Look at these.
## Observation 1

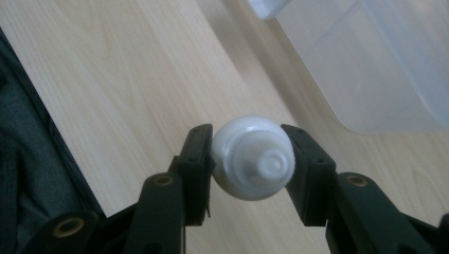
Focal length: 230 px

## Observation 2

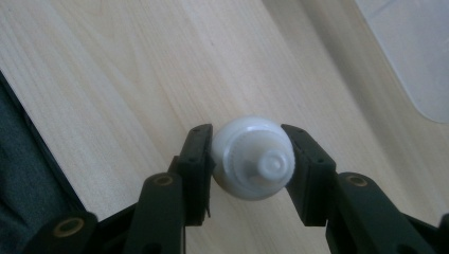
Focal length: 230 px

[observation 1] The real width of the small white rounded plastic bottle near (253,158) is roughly 2.8 cm.
